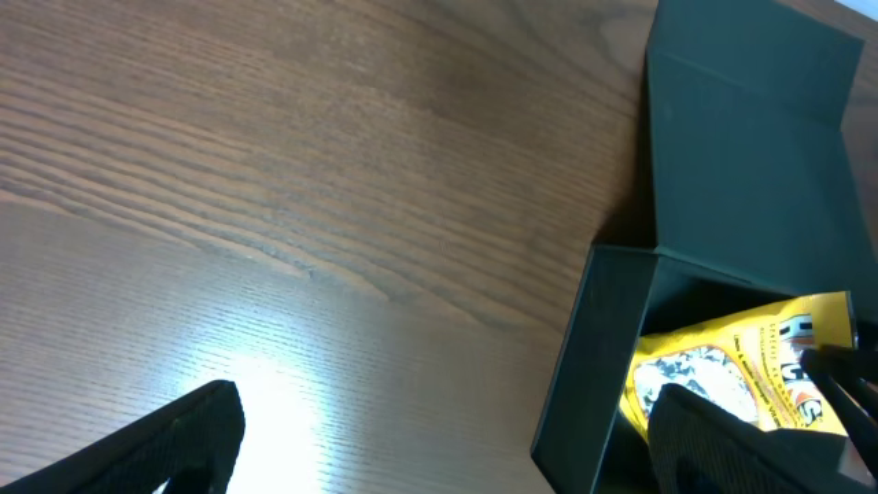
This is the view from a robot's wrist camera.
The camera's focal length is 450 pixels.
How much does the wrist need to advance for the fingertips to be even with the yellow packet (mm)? 181 mm
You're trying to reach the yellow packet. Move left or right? right
